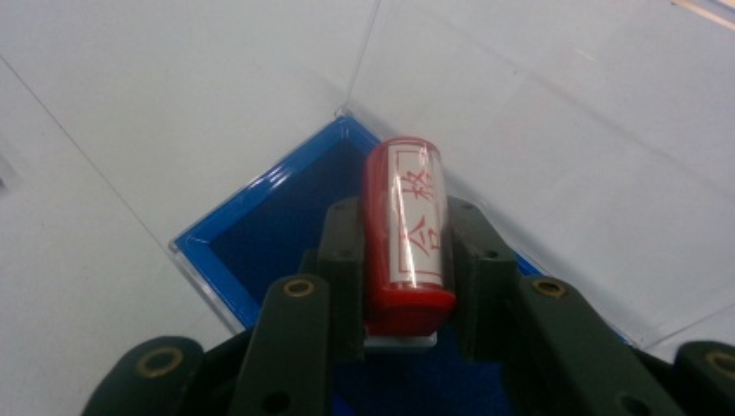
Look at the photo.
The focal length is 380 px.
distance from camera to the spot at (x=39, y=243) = 145 millimeters
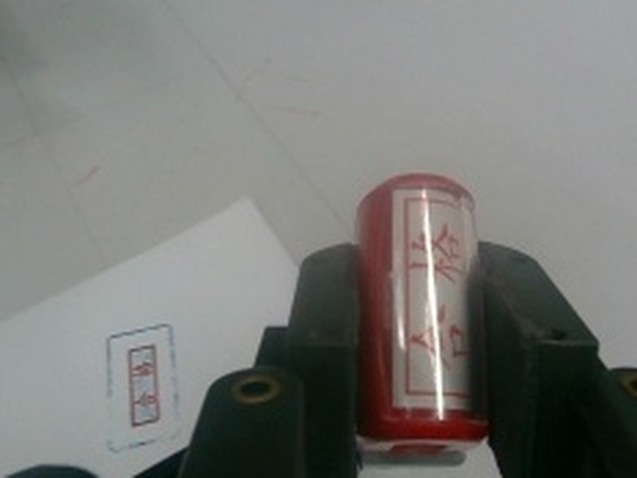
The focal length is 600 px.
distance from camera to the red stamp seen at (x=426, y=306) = 89 millimeters
